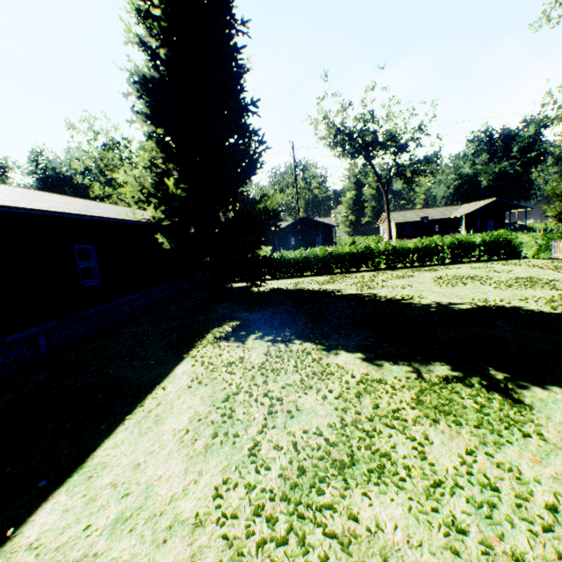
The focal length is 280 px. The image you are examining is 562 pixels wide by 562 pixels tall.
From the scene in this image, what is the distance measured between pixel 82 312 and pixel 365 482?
11.1 meters

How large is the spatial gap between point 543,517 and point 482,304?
899cm

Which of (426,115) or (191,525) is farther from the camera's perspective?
(426,115)

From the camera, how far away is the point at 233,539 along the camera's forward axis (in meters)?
2.93

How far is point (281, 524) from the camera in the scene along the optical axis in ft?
9.95

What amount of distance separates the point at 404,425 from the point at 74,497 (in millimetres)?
4649

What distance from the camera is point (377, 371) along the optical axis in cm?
619

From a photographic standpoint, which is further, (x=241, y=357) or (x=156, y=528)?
(x=241, y=357)

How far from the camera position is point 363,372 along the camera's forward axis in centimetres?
616

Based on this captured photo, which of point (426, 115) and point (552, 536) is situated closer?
point (552, 536)

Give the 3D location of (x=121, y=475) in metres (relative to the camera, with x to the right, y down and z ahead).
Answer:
(-2.23, 2.72, 3.92)

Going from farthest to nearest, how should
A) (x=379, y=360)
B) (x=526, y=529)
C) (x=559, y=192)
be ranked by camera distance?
(x=559, y=192) → (x=379, y=360) → (x=526, y=529)

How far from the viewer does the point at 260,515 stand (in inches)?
124

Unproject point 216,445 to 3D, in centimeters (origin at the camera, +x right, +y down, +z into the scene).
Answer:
(-100, 254, 434)

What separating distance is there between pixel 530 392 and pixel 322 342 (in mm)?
4560

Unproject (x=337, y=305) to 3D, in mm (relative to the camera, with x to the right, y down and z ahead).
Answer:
(2499, 1065, 12398)

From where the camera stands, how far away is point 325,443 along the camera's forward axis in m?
4.17

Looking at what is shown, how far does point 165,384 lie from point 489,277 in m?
16.9

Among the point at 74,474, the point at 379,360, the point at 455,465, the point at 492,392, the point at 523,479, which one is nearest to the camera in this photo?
the point at 523,479

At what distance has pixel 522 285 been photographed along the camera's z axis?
12641 mm

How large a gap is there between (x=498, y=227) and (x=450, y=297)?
54.5m

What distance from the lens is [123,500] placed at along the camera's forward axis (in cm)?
351

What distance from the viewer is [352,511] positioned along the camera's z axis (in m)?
3.10
